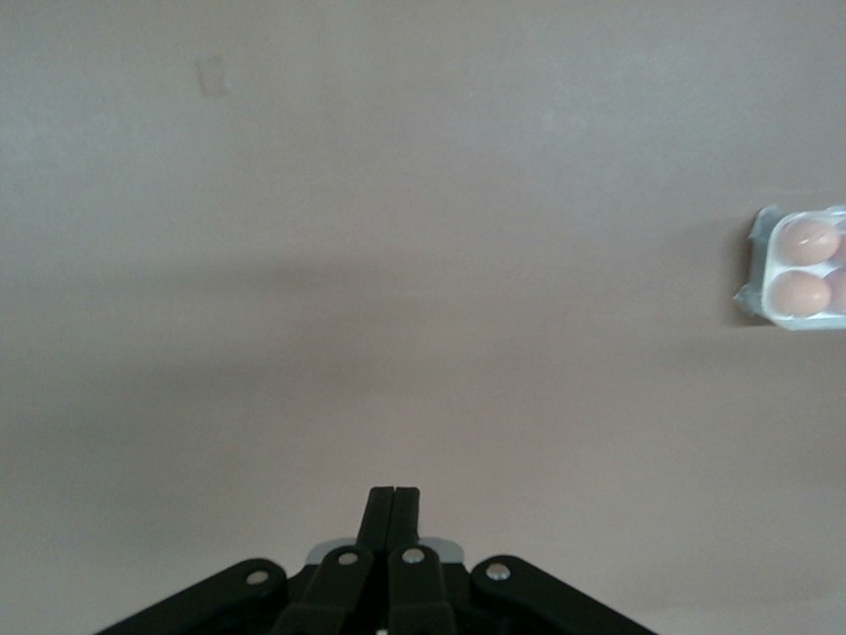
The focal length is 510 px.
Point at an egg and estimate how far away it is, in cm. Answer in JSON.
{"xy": [800, 294], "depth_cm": 43.8}
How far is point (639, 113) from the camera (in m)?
0.439
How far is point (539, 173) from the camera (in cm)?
45.1
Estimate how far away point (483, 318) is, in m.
0.487
